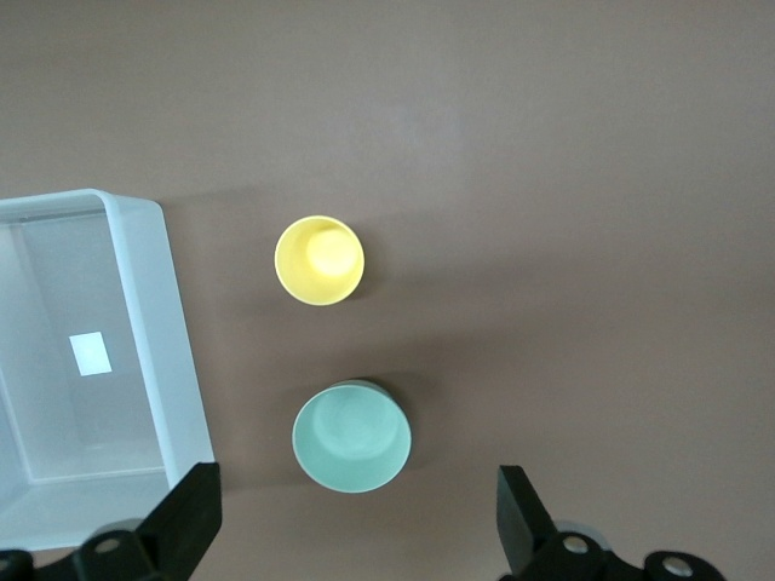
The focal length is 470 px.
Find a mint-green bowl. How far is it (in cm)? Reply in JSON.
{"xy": [351, 430], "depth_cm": 52.2}
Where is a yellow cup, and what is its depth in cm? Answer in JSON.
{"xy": [319, 253], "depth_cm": 47.9}
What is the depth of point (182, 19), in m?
0.440
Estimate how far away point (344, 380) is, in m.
0.504
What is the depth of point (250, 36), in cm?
44.2
